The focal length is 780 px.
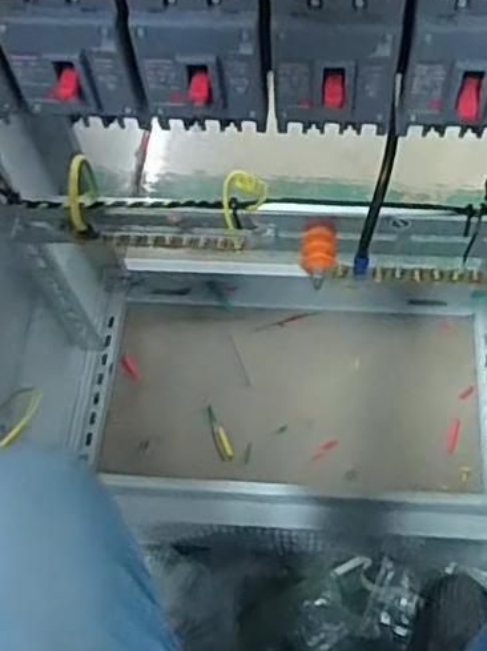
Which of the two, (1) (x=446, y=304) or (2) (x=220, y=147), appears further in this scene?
(2) (x=220, y=147)

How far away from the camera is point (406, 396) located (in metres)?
1.084

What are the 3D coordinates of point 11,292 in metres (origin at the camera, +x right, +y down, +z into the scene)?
(-0.249, -0.036, 0.846)

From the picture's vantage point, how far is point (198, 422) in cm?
109.9

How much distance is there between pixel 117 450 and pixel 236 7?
2.539 feet

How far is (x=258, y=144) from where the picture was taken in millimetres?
1242

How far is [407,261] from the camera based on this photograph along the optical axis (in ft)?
2.370

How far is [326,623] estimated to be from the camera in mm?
963

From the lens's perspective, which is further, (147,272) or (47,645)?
(147,272)

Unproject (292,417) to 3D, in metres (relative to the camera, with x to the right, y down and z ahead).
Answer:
(0.068, 0.128, 1.098)

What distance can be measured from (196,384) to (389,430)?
278 mm

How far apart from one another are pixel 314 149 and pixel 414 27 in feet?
2.651

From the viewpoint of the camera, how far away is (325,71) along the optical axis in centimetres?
45.2

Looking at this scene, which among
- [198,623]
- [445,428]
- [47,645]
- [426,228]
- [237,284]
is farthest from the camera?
[237,284]

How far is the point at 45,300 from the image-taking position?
2.975 feet

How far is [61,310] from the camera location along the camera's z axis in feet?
3.077

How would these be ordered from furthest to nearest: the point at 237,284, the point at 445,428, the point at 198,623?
1. the point at 237,284
2. the point at 445,428
3. the point at 198,623

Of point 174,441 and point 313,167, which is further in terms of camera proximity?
point 313,167

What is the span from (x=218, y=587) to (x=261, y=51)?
2.268ft

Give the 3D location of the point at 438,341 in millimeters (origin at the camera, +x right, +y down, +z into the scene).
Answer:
(281, 23, 1116)

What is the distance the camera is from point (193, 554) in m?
0.966

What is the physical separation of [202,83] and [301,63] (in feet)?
0.205

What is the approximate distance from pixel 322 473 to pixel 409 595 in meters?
0.193
